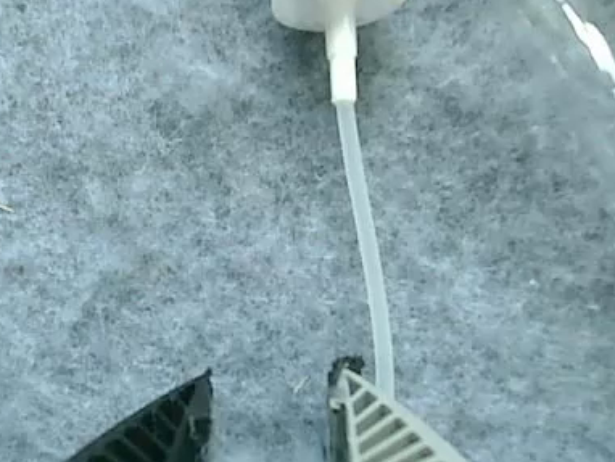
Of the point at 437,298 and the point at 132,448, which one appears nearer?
the point at 132,448

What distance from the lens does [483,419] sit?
12.8 cm

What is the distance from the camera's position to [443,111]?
13.5 cm

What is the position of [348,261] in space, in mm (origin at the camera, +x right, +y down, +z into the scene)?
(7, 6, 132)

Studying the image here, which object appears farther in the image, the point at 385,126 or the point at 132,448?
the point at 385,126

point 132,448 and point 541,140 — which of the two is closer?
point 132,448

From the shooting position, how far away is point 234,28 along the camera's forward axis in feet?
0.452

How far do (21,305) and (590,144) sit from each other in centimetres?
10.6

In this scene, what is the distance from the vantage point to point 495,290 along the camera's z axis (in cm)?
13.1

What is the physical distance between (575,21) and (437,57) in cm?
2.4

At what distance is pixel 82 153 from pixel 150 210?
0.017m

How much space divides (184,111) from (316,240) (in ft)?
0.113

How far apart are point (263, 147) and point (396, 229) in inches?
1.12

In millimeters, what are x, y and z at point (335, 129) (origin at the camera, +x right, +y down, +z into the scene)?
(5, -18, 135)

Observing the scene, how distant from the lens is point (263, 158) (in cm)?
13.4

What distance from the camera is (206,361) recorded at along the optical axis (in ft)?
0.426

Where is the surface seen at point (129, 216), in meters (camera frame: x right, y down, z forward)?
(-0.033, -0.003, 0.134)

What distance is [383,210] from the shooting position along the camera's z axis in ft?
0.436

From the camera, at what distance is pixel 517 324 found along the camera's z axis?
130mm

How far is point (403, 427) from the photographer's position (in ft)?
0.365

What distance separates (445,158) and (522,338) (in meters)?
0.034
